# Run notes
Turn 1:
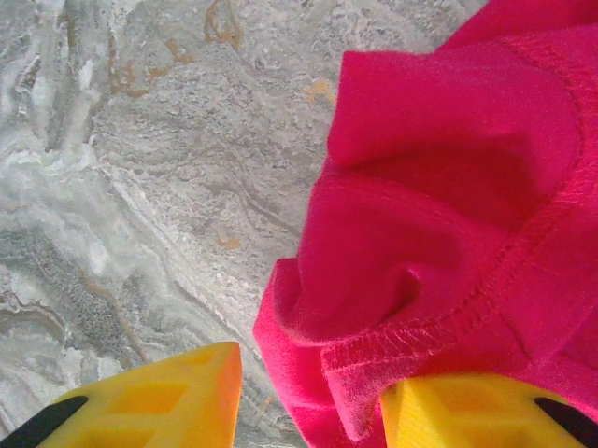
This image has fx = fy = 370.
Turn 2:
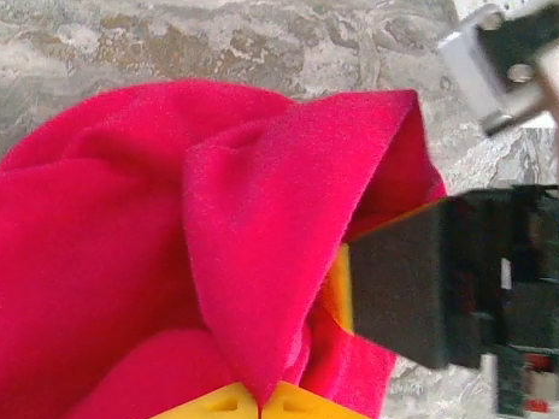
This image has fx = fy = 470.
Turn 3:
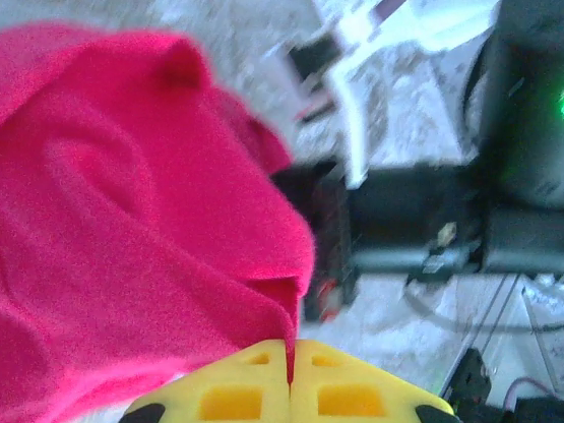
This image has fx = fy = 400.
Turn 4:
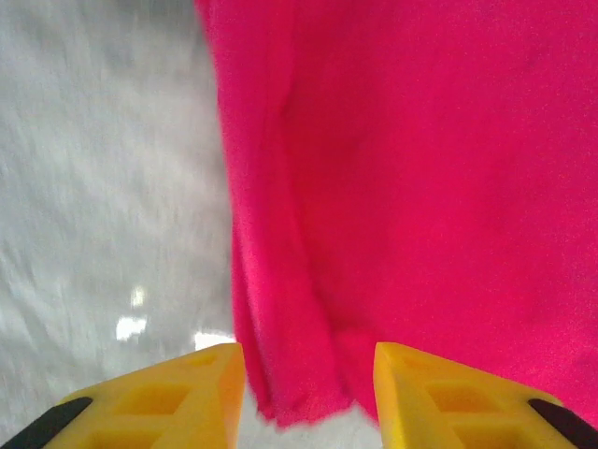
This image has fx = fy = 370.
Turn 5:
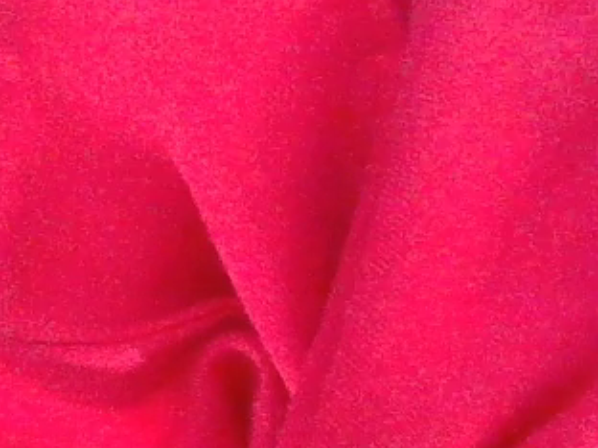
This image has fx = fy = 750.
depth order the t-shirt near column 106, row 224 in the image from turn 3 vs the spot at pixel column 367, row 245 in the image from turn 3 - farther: The spot at pixel column 367, row 245 in the image from turn 3.
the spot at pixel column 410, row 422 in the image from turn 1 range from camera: 67 mm.
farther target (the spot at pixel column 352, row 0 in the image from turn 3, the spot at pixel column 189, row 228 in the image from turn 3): The spot at pixel column 352, row 0 in the image from turn 3.
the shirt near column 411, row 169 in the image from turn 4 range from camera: 188 mm.
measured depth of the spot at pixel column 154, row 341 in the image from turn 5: 134 mm.
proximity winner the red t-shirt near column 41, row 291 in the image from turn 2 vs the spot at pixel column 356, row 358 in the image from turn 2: The red t-shirt near column 41, row 291 in the image from turn 2.
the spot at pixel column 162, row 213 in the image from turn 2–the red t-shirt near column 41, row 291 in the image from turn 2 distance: 53 mm.
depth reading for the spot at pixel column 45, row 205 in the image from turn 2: 165 mm.
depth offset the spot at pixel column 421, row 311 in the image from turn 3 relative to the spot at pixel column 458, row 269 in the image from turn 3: 276 mm.
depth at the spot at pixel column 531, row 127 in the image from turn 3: 127 mm.
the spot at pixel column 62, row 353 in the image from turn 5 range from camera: 135 mm.
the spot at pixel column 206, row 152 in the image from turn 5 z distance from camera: 126 mm.
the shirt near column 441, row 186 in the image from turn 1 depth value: 73 mm.
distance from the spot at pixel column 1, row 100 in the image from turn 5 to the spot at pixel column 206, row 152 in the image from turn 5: 39 mm.
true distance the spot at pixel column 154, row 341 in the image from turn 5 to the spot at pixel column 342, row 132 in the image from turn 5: 50 mm.
